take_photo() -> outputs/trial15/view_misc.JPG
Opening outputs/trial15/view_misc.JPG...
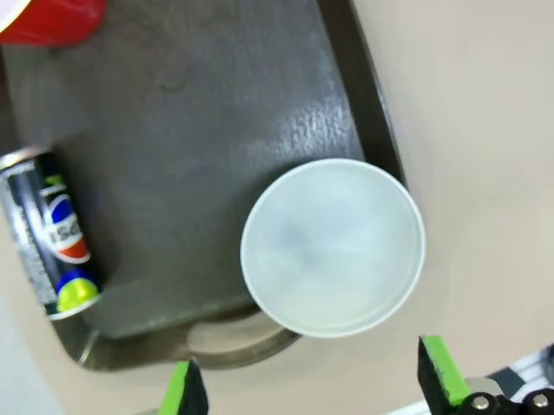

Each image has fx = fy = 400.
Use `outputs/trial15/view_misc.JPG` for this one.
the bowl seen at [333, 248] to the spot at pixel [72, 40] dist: 0.246 m
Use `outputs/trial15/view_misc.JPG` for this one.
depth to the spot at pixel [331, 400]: 0.330 m
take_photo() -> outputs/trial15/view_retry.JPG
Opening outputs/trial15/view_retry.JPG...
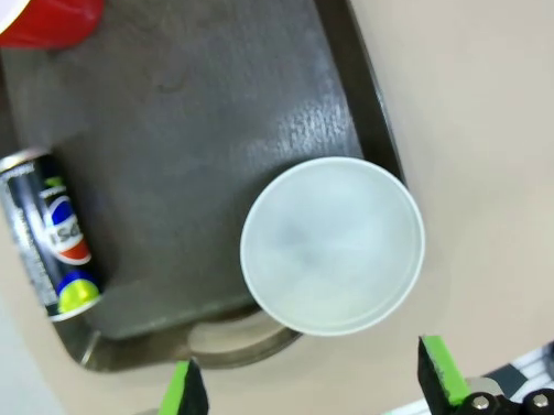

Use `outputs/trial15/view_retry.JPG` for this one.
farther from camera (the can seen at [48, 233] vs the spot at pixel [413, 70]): The spot at pixel [413, 70]
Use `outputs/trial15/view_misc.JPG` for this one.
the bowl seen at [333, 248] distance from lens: 0.288 m
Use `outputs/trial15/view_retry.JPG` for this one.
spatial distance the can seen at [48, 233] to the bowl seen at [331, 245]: 0.203 m
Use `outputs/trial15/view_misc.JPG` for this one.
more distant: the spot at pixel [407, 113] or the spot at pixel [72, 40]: The spot at pixel [407, 113]
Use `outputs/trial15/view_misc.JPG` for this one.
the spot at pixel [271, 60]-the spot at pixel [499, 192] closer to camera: The spot at pixel [271, 60]
